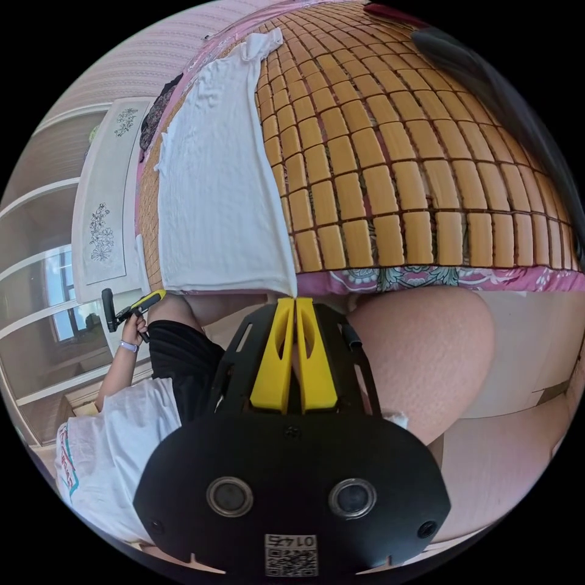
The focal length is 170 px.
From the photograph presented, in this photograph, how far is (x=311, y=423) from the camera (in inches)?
1.81

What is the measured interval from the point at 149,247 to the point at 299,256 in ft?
2.944

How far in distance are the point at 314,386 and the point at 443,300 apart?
0.492 ft

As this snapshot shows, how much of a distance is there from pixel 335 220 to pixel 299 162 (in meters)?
0.083

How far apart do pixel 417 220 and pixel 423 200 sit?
0.019 m

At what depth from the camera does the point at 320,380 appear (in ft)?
0.214

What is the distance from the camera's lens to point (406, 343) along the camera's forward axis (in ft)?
0.409

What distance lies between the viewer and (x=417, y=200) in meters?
0.107

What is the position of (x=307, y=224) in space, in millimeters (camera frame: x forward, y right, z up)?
(172, 16, 79)

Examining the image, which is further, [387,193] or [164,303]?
[164,303]

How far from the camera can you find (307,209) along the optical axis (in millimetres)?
167

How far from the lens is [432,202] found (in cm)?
10.1

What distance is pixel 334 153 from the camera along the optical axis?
0.133m

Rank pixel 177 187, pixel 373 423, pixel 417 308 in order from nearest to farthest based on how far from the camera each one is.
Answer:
pixel 373 423, pixel 417 308, pixel 177 187

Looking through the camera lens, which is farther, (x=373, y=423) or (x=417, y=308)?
(x=417, y=308)

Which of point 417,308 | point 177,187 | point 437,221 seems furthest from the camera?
point 177,187

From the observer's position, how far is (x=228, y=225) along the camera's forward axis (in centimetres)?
24.1

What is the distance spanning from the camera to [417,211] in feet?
0.362

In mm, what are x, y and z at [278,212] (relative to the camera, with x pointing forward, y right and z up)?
(182, -16, 98)

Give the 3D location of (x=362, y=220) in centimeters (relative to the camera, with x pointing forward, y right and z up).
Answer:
(13.9, 6.5, 7.1)

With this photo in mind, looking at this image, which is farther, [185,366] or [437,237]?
[185,366]

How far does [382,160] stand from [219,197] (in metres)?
0.246

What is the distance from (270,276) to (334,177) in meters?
0.135
